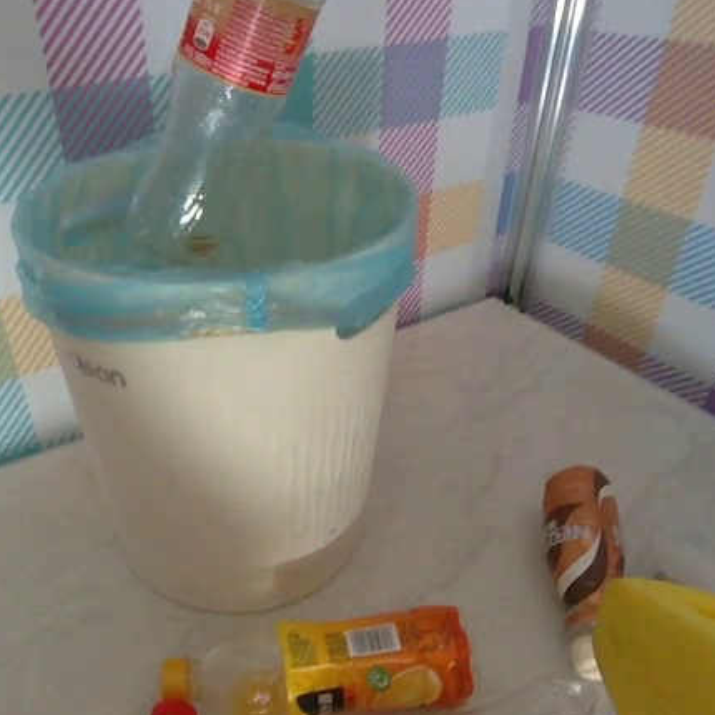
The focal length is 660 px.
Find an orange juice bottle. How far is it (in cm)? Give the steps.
Location: (396, 660)
Edges: (162, 684), (470, 653)
Size in pixels = sqrt((470 - 162)**2 + (684 - 653)**2) = 310 px
True size ~ 19.8 cm
Distance = focal length * true size / size in pixels = 660 * 19.8 / 310 = 42.2 cm
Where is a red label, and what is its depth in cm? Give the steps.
Location: (248, 32)
Edges: (190, 10), (301, 54)
Size in pixels = sqrt((301 - 190)**2 + (54 - 10)**2) = 119 px
True size ~ 5.9 cm
Distance = focal length * true size / size in pixels = 660 * 5.9 / 119 = 32.7 cm
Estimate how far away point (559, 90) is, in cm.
79.4
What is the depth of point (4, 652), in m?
0.488
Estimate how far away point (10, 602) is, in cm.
52.6
